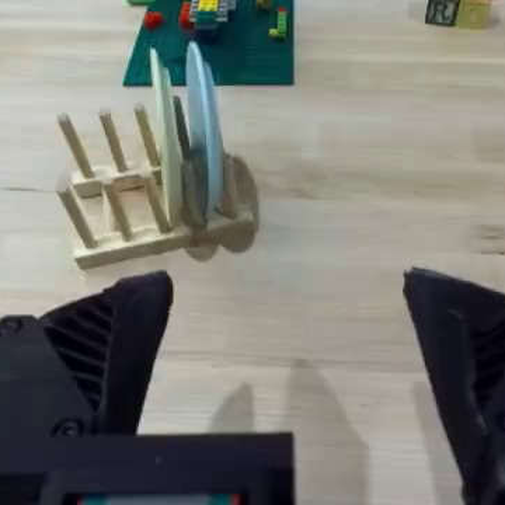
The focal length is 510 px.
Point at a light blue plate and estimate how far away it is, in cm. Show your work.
Position in the image: (205, 139)
Opposite edges: (194, 42), (214, 211)
Apparent span = √((214 - 194)² + (211 - 42)²) = 170 px
True span ≈ 10.3 cm
Distance from the camera = focal length · true span / apparent span = 510 · 10.3 / 170 = 30.9 cm
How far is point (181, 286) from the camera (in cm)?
35.1
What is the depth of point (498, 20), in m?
0.537
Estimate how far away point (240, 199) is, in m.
0.396
